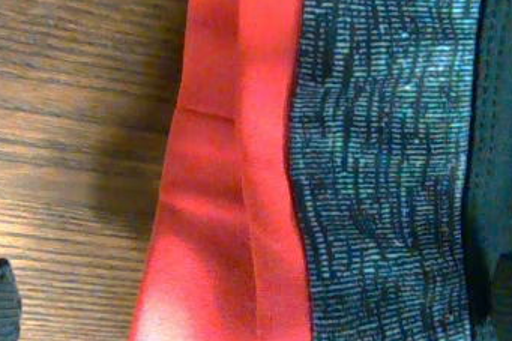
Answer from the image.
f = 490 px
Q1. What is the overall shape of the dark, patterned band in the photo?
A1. A long, wide strip

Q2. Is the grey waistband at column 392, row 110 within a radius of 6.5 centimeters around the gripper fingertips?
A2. Yes.

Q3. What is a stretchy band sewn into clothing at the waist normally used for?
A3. It holds the garment snugly in place around the waist.

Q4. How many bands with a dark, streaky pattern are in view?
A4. There is one band with a dark, streaky pattern.

